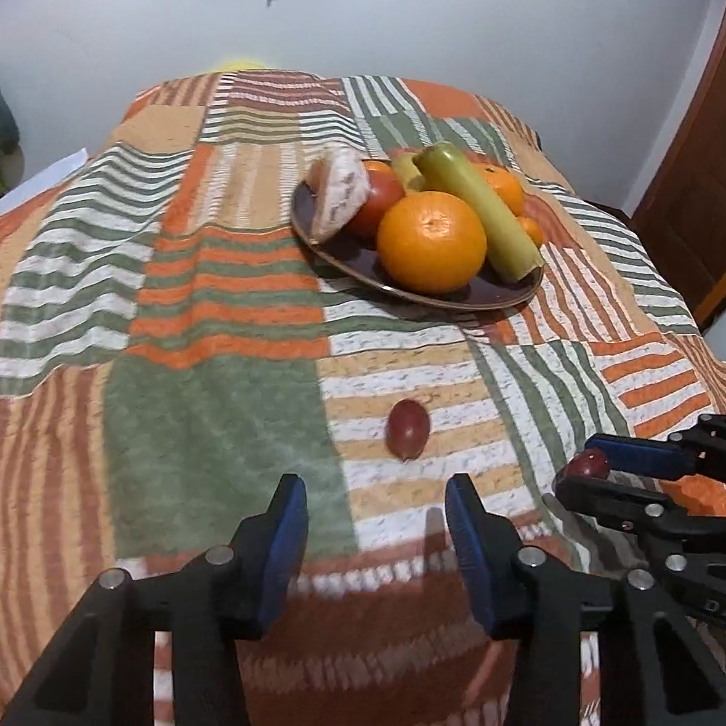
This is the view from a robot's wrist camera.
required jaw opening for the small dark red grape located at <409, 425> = 1.9 centimeters.
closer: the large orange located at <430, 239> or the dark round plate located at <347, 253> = The large orange.
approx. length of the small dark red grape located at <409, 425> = 2.7 centimeters.
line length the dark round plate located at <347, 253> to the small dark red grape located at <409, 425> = 12.5 centimeters.
